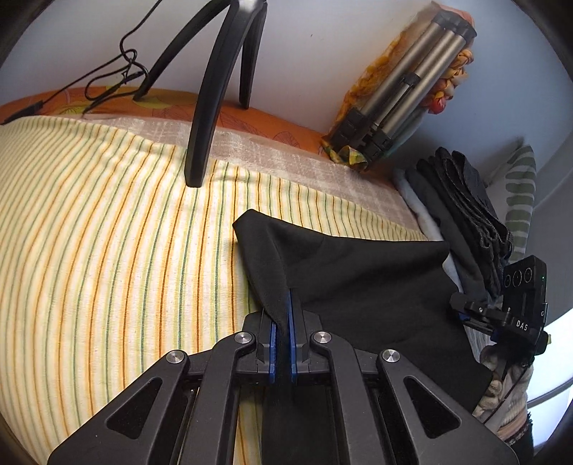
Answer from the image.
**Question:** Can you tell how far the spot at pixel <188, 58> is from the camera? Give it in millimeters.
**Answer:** Roughly 166 mm.

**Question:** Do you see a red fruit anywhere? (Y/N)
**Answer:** N

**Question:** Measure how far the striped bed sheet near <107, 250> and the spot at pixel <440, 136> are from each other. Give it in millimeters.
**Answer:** ~497 mm

